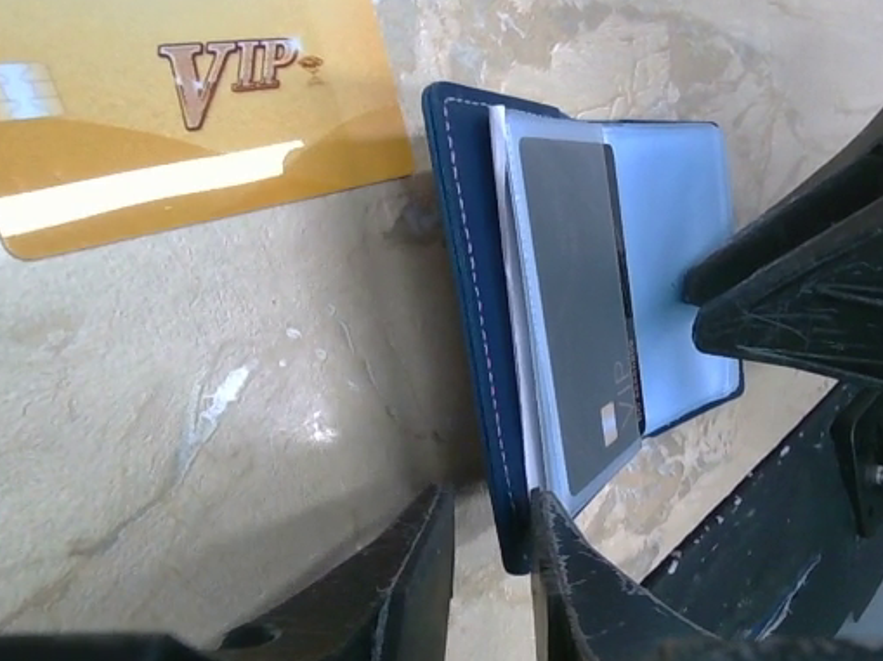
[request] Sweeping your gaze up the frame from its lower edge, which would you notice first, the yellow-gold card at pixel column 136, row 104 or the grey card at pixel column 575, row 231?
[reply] the grey card
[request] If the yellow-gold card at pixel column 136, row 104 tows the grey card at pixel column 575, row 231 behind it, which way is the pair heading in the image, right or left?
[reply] left
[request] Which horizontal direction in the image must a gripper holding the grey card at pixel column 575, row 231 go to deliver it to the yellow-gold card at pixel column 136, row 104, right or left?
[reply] left
